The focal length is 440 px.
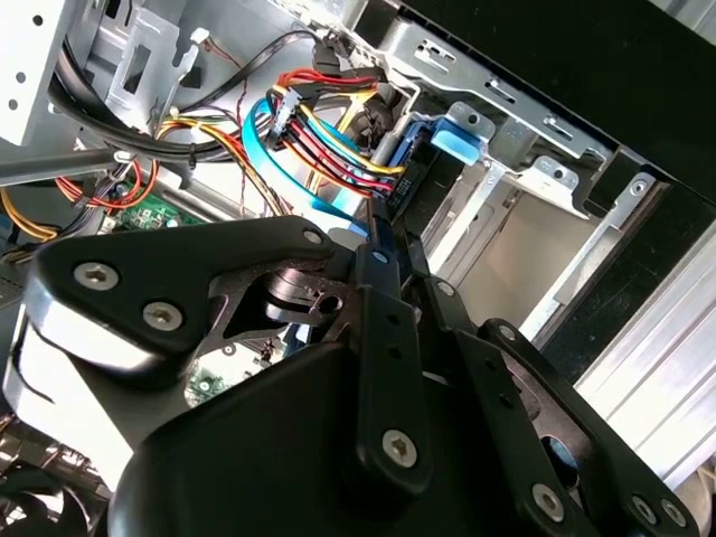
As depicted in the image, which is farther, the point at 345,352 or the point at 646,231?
the point at 646,231

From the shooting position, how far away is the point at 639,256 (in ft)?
0.479

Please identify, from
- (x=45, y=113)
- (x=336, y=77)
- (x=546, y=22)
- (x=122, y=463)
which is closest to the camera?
(x=122, y=463)

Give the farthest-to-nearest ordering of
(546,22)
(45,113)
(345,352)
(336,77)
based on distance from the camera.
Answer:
(45,113), (336,77), (546,22), (345,352)

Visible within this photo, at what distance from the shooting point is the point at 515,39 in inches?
5.07

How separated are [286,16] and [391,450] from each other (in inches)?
11.60

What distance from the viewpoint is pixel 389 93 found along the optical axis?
0.823 feet

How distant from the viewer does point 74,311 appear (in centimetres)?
6.5

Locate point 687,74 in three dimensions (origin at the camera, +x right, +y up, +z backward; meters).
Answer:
(0.098, 0.057, -0.129)

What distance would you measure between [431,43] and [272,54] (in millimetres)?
187

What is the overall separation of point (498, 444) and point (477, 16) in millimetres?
116

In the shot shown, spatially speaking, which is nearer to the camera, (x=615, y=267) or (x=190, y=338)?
(x=190, y=338)

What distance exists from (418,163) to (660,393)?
33.1cm

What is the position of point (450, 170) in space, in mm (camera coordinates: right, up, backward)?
(34, 35, -162)

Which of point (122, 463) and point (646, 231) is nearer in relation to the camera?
point (122, 463)

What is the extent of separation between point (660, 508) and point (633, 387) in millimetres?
330

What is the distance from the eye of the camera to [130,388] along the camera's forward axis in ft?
0.230

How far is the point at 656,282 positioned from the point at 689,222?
0.022 meters

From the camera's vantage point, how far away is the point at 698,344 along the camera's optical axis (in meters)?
0.341

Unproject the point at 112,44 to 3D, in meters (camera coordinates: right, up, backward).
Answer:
(-0.161, 0.146, -0.289)

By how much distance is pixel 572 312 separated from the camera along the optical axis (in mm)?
154

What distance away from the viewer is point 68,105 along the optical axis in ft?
0.657

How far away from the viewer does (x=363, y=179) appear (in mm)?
161
